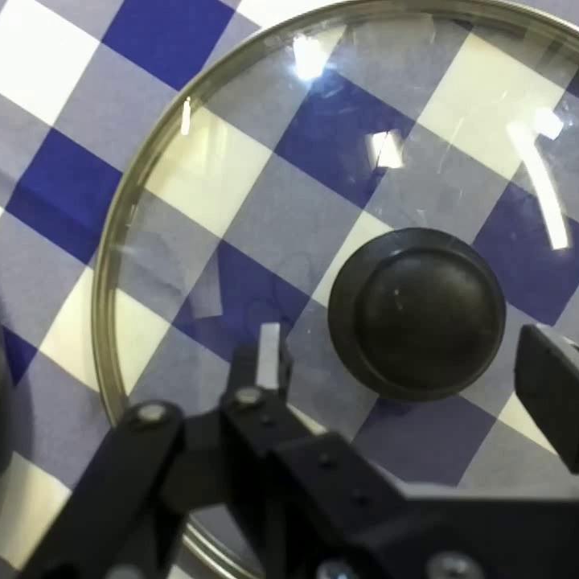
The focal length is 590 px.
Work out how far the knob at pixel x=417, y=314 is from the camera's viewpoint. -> around 182 millimetres
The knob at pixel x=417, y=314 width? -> around 56 millimetres
